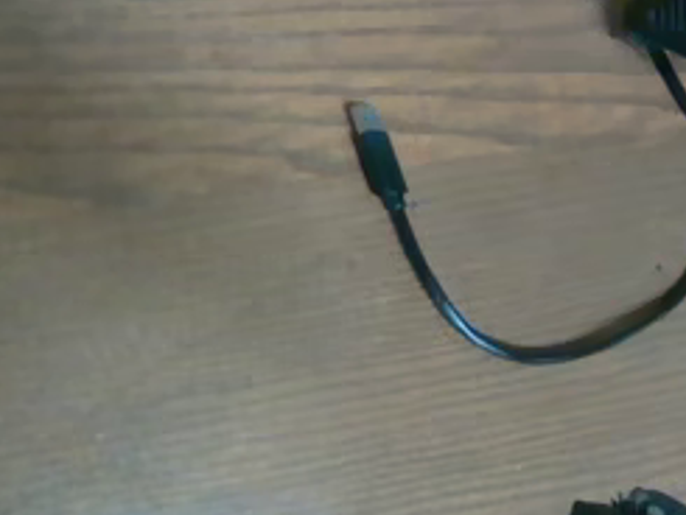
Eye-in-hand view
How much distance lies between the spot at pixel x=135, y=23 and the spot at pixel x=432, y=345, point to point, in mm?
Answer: ~174 millimetres
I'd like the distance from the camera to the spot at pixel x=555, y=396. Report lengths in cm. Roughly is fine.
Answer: ~38 centimetres
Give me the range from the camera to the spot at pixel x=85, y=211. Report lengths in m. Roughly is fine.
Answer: ~0.33 metres
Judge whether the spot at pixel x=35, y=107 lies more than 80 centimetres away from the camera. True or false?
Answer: False
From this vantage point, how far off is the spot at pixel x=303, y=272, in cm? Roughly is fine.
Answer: ~36 centimetres
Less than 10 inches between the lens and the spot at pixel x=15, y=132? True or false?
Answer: False
